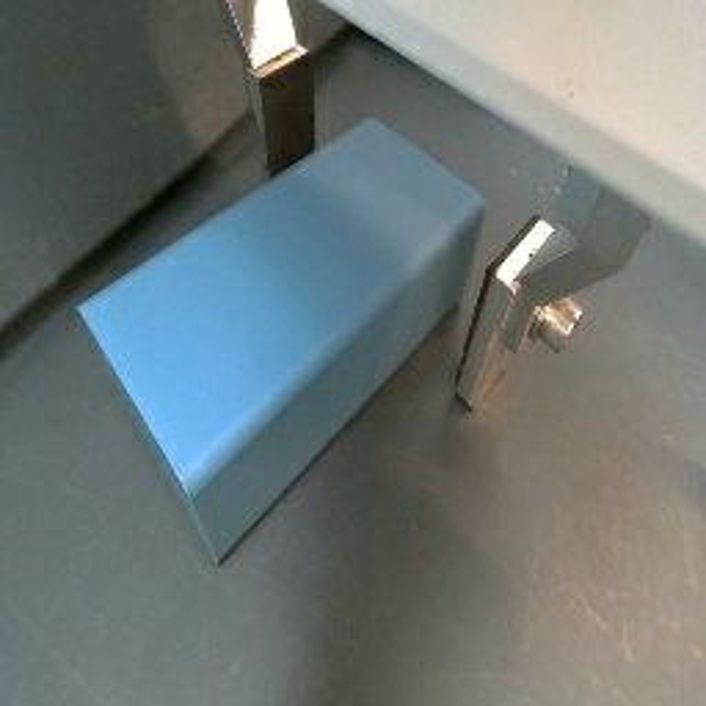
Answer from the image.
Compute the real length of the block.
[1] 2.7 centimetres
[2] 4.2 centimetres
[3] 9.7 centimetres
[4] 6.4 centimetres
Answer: [3]
